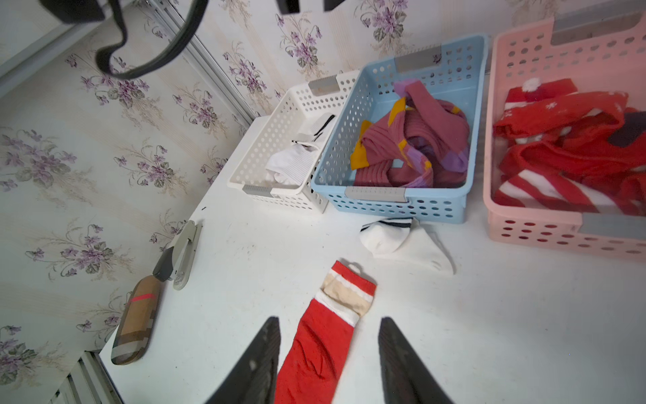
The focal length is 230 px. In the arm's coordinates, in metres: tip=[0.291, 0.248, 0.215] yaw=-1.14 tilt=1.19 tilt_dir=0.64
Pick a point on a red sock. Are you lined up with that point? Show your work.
Red sock: at (315, 361)
Going straight down, the gripper lands at: (414, 370)
Offset right in the picture ≈ -0.116 m
Offset up in the picture ≈ 0.009 m
Picture right, in the arm's axes = (cos(yaw), sin(yaw)) = (cos(-1.14), sin(-1.14)) = (0.418, -0.909)
Picture up, in the arm's axes = (-sin(yaw), cos(yaw)) = (0.909, 0.418)
Move = offset right × picture right + offset up × picture up = -0.116 × (0.418, -0.909) + 0.009 × (0.909, 0.418) = (-0.040, 0.109) m
Target = tip + move = (0.291, 0.248) + (-0.040, 0.109) = (0.251, 0.357) m
Length of the move = √((-0.040)² + 0.109²) = 0.116 m
Lined up (within 0.02 m)? 0.116 ≥ 0.02, so no
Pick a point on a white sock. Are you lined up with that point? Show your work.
White sock: at (416, 250)
Going straight down, the gripper lands at: (414, 370)
Offset right in the picture ≈ 0.031 m
Offset up in the picture ≈ 0.116 m
Picture right, in the arm's axes = (cos(yaw), sin(yaw)) = (cos(-1.14), sin(-1.14)) = (0.418, -0.909)
Picture up, in the arm's axes = (-sin(yaw), cos(yaw)) = (0.909, 0.418)
Move = offset right × picture right + offset up × picture up = 0.031 × (0.418, -0.909) + 0.116 × (0.909, 0.418) = (0.118, 0.020) m
Target = tip + move = (0.291, 0.248) + (0.118, 0.020) = (0.409, 0.268) m
Length of the move = √(0.118² + 0.020²) = 0.120 m
Lined up (within 0.02 m)? 0.120 ≥ 0.02, so no
